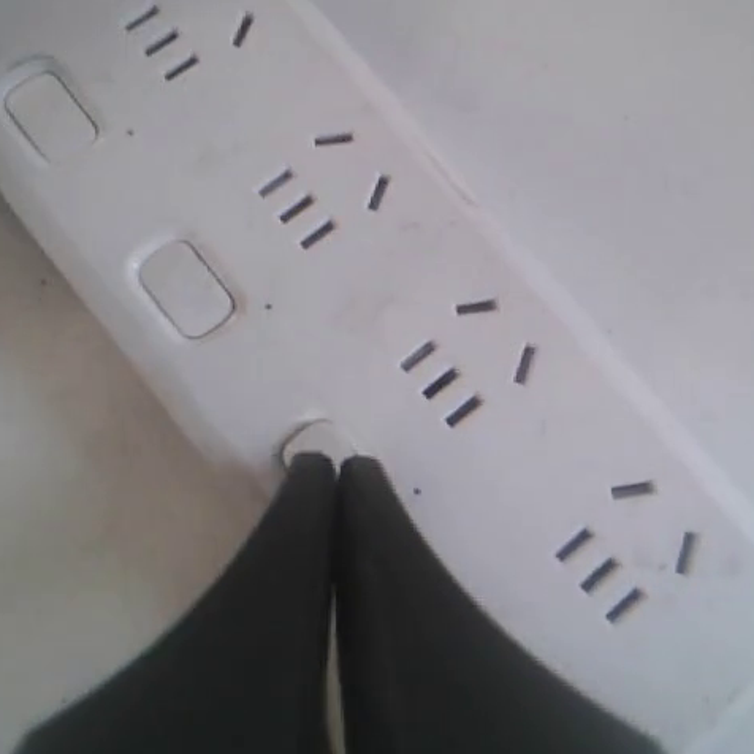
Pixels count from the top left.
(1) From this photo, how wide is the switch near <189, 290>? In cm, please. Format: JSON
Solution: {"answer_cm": 1.2}
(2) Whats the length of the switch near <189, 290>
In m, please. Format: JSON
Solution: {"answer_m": 0.018}
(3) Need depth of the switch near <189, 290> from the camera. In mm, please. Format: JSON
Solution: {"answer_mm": 141}
